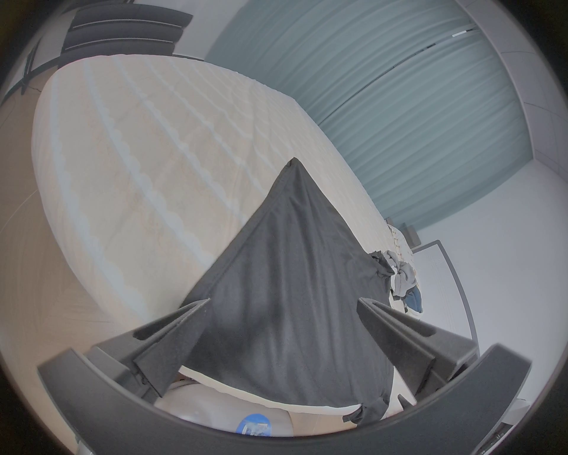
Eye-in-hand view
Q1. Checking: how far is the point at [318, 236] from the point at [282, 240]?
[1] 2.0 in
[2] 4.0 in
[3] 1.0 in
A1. [2] 4.0 in

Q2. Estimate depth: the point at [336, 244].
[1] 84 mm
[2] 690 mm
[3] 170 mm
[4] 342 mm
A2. [4] 342 mm

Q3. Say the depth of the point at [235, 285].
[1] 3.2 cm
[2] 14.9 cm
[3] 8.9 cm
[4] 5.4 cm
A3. [2] 14.9 cm

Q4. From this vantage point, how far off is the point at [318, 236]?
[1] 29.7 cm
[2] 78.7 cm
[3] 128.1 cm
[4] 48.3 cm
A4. [1] 29.7 cm

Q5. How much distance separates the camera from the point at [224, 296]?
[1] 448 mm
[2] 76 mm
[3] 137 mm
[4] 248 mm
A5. [3] 137 mm

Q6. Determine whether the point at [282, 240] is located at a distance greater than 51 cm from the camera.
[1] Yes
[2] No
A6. [2] No

